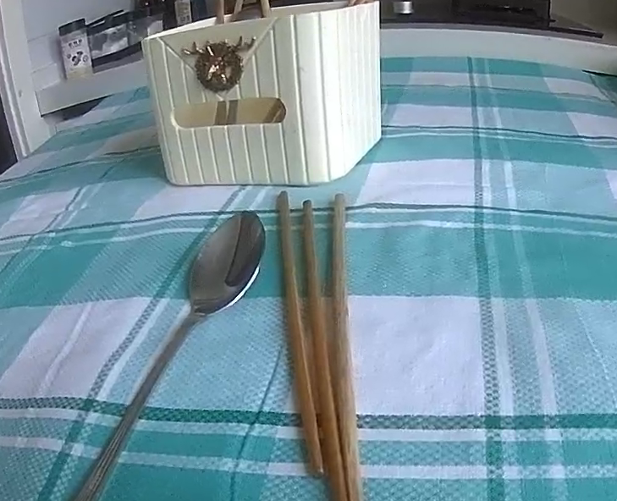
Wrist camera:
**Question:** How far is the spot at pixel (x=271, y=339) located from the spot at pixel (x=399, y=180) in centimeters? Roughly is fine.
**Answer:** 18 centimeters

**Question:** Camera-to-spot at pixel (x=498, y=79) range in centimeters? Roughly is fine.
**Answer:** 63 centimeters

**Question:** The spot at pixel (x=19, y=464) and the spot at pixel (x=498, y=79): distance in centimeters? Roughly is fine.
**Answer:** 65 centimeters

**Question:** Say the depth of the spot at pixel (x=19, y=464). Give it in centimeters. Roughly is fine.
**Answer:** 19 centimeters

